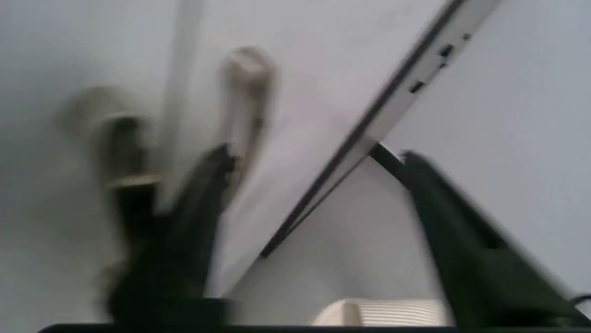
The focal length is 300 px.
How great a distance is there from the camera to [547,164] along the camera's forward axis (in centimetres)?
97.5

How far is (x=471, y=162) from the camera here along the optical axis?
3.614 feet

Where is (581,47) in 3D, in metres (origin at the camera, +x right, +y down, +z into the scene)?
(0.780, -0.328, 0.792)

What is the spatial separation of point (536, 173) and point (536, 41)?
0.43 metres

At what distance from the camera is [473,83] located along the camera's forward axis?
97.7 centimetres

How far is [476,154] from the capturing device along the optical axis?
1081 mm

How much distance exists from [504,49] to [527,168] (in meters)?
0.41

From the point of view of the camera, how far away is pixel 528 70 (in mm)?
895

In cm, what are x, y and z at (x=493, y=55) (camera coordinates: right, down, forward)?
(62.8, -35.4, 91.7)

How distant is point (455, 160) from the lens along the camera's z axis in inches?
44.33

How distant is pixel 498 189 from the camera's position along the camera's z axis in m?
1.09

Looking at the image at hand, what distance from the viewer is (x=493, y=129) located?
1.02m

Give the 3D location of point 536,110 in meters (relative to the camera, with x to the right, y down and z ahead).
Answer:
(0.774, -0.187, 0.928)

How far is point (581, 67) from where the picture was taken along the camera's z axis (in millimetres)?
811
